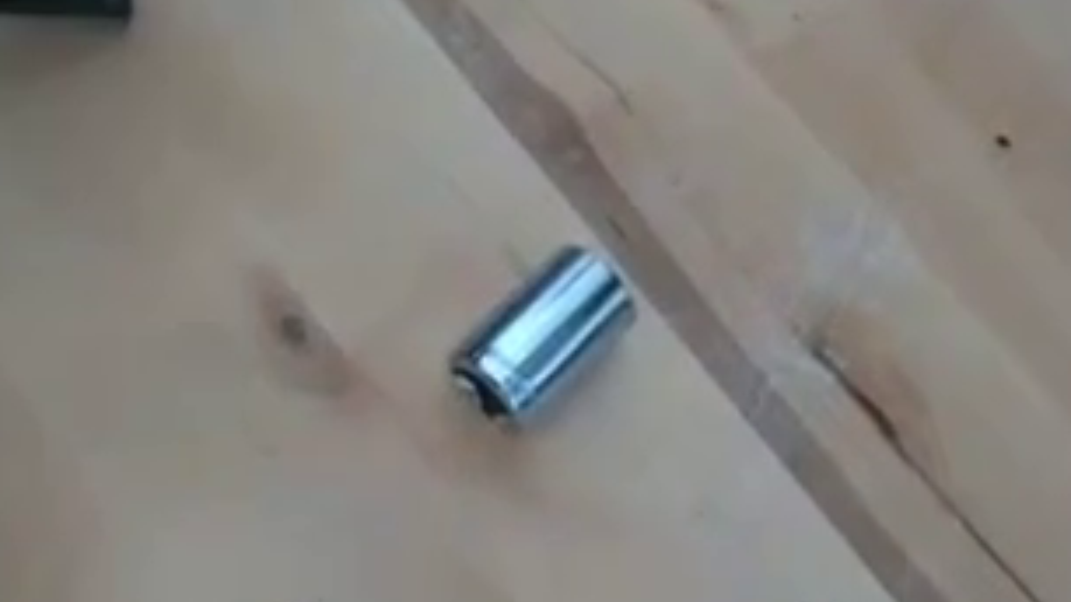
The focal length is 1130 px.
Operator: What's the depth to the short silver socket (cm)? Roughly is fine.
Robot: approximately 17 cm
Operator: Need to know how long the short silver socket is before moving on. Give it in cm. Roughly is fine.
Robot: approximately 3 cm
